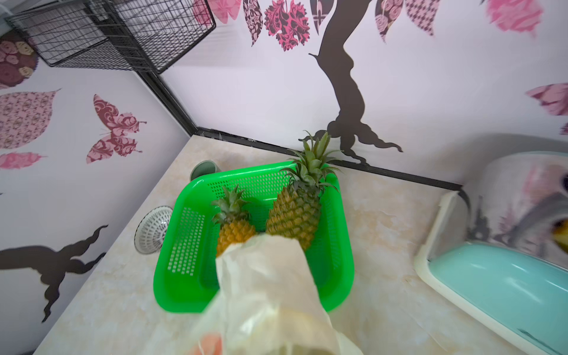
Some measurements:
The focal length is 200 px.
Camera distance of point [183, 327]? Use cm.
42.1
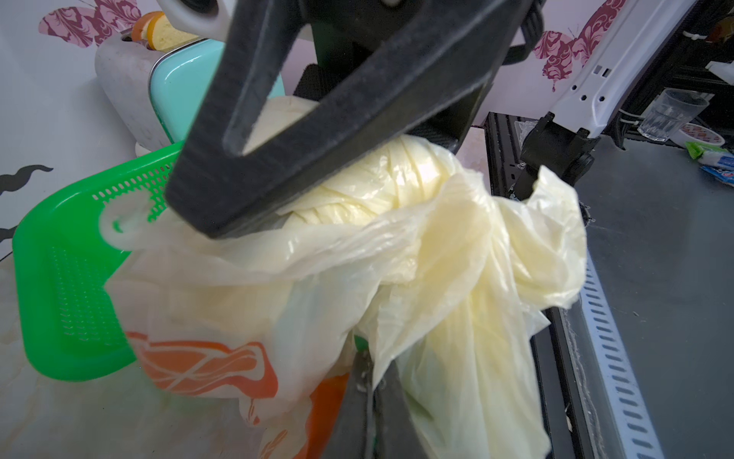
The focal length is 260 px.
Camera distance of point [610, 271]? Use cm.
39.0
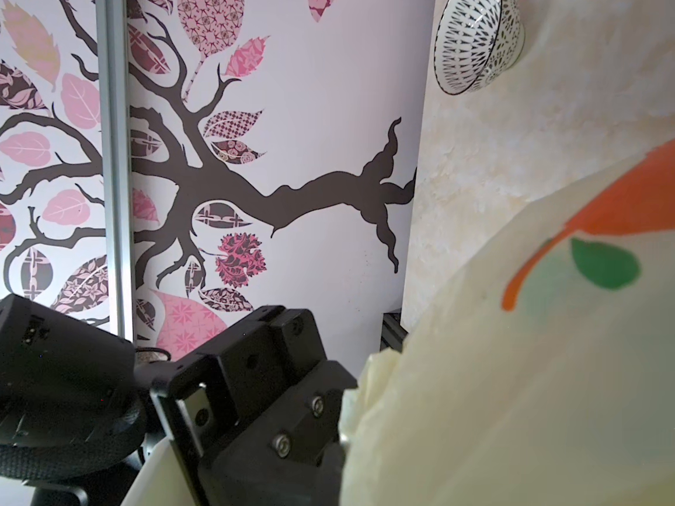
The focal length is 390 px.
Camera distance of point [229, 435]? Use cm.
15.8
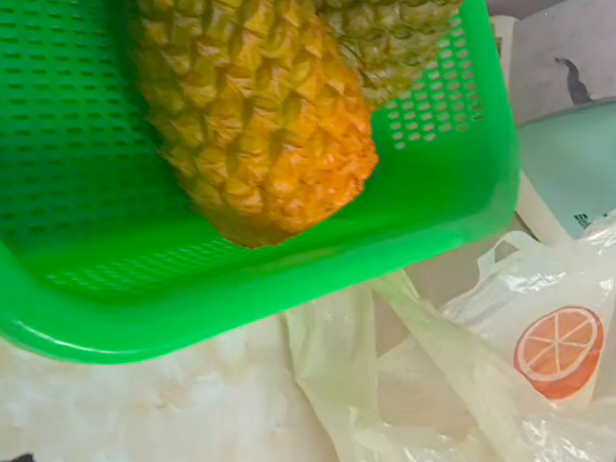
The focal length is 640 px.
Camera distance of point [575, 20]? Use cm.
58.3
